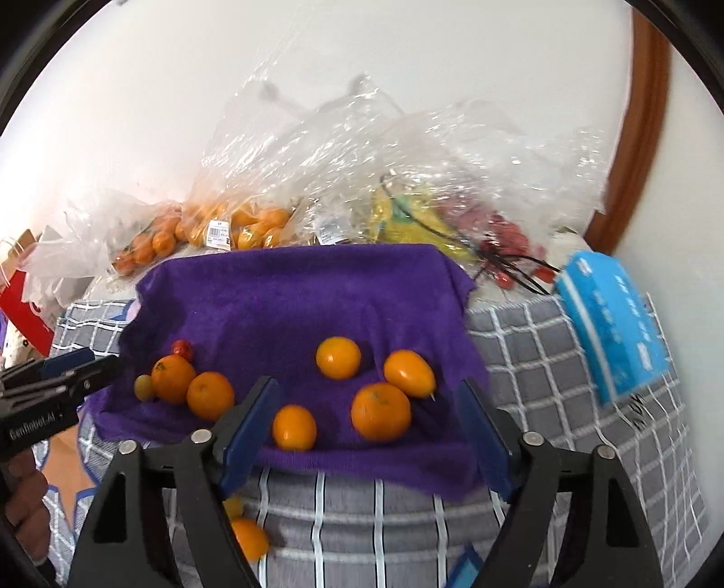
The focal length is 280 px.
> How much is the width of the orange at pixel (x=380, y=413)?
42 mm
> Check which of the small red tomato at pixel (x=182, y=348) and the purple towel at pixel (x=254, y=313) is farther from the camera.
The purple towel
